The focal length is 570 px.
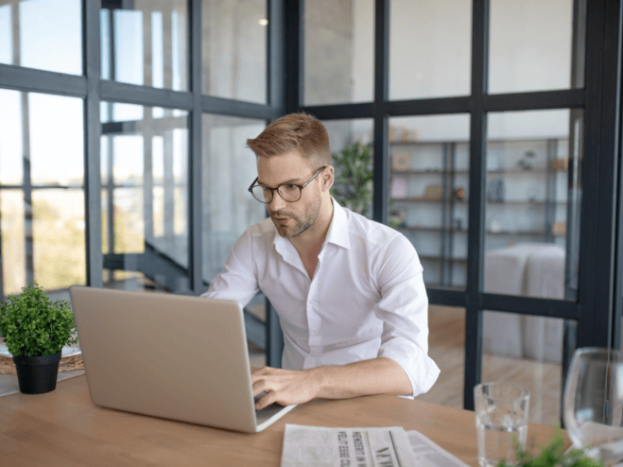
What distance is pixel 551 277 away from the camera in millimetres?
2547

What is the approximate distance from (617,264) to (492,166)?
67 centimetres

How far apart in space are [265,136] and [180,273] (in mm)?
1140

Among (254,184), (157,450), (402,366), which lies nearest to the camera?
(157,450)

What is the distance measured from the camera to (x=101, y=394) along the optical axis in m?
1.21

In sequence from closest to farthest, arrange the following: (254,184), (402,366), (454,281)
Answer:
1. (402,366)
2. (254,184)
3. (454,281)

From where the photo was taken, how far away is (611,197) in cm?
232

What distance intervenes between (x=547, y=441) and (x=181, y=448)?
670 millimetres

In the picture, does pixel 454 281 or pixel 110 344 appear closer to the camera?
pixel 110 344

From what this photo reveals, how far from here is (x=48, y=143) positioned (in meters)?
2.12

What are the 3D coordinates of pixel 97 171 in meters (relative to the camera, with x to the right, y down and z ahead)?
(-0.86, -0.25, 2.27)

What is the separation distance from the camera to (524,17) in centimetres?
254

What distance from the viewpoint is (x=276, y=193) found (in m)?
1.77

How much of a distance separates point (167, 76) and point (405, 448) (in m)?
2.05

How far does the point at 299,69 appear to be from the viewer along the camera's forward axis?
10.1ft

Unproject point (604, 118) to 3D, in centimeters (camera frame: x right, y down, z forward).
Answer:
(117, -46, 232)

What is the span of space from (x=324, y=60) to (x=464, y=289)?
152 centimetres

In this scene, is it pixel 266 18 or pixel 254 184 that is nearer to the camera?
pixel 254 184

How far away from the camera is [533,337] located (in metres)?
2.58

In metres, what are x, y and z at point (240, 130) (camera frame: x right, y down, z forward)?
(-0.37, -0.53, 2.96)

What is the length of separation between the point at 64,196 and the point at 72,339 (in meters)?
0.96

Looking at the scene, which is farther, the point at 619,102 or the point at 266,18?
the point at 266,18

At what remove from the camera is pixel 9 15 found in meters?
1.97
